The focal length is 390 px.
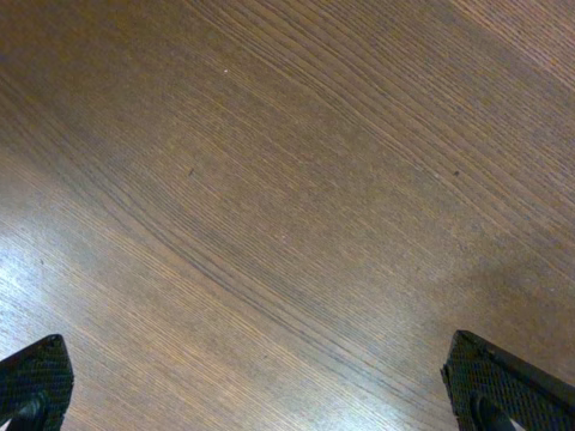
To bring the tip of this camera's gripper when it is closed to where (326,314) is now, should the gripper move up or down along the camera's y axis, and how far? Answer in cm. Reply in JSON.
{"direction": "down", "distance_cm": 4.6}

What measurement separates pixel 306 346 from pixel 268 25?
25.1cm

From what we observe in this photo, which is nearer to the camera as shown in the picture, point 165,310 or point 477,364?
point 477,364

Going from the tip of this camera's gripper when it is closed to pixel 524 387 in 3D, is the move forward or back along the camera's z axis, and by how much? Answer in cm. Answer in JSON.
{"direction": "back", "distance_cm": 2.4}

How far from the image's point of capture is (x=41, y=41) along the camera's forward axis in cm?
28.8

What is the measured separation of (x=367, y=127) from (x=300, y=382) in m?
0.21

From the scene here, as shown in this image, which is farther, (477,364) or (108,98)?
(108,98)

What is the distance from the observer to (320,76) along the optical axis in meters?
0.29

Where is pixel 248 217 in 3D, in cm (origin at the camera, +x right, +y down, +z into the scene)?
(-3.1, 0.1, 30.4)

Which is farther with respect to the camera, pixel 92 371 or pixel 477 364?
pixel 92 371

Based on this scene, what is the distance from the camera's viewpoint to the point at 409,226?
0.30 m

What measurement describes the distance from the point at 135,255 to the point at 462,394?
27.6cm

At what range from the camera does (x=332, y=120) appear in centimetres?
29.2

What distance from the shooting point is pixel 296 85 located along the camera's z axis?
0.29 m

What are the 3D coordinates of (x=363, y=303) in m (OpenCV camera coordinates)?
(0.060, 0.070, 0.313)

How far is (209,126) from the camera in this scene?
0.966ft

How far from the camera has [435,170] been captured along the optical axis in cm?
29.6

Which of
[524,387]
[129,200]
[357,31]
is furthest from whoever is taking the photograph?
[129,200]

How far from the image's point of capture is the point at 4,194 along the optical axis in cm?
30.7

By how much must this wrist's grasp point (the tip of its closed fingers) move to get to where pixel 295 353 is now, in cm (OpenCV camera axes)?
(1.3, 8.0, 22.7)

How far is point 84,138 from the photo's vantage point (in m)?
0.30

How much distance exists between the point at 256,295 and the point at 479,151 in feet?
0.66

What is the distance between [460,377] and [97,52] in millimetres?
315

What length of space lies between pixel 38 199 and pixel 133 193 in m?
0.08

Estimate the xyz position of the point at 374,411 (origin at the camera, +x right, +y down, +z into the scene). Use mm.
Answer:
(72, 164, 328)

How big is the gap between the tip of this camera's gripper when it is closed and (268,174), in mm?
214

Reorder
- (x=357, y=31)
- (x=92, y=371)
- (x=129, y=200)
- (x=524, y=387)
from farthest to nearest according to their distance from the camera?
1. (x=92, y=371)
2. (x=129, y=200)
3. (x=357, y=31)
4. (x=524, y=387)
